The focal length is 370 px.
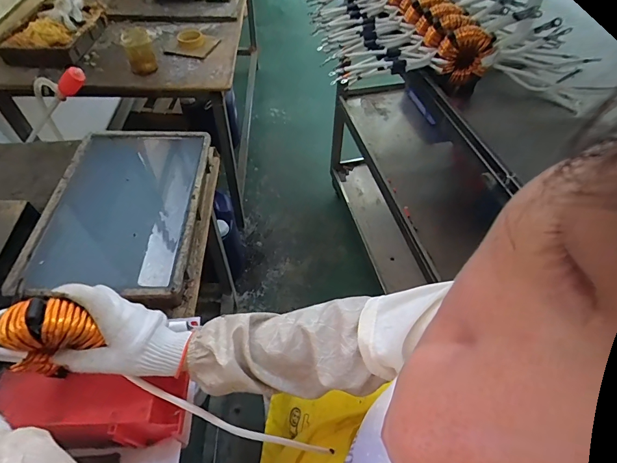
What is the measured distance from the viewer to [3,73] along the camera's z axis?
1181mm

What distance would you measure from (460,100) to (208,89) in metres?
0.759

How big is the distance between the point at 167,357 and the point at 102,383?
0.363ft

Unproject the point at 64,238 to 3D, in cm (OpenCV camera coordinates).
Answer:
(-46.5, 1.3, 69.7)

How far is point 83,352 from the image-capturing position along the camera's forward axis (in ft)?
1.343

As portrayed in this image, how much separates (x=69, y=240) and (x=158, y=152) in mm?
270

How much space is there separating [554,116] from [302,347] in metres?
0.826

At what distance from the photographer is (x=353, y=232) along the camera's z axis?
1.746 metres

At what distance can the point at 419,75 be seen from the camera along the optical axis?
2.750 ft

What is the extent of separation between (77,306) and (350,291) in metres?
1.267

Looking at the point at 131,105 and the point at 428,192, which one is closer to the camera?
the point at 428,192

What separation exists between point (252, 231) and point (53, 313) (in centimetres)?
135.8

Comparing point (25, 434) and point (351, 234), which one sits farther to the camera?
point (351, 234)

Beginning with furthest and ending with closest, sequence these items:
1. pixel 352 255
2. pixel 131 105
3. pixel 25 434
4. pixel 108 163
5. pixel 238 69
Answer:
pixel 238 69 → pixel 131 105 → pixel 352 255 → pixel 108 163 → pixel 25 434

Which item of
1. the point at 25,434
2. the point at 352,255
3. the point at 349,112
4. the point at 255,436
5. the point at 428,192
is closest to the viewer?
the point at 25,434

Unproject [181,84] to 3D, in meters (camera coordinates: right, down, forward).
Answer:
(-0.395, -0.457, 1.136)

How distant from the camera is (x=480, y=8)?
932 mm

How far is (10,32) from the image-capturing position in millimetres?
1197

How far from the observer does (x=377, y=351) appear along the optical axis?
0.375 m

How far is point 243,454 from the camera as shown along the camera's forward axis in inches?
49.32

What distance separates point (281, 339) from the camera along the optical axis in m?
0.434

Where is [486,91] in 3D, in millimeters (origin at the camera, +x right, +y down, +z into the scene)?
(416, -327, 853)

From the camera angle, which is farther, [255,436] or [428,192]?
[428,192]
